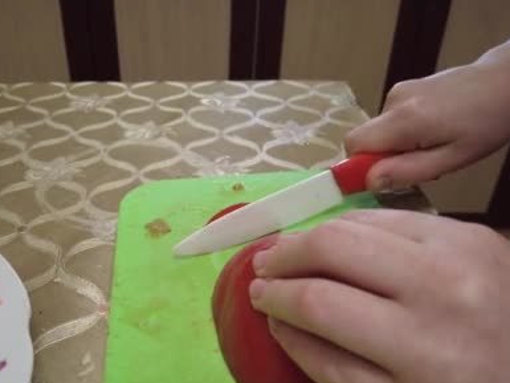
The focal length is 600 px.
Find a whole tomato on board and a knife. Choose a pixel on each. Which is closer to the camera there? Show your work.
Whole tomato on board: at (261, 346), depth ≈ 25.4 cm
Knife: at (281, 207), depth ≈ 32.1 cm
Compare the depths: 25.4 < 32.1
Answer: whole tomato on board
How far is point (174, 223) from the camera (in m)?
0.348
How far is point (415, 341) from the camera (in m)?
0.181
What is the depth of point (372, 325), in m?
0.188
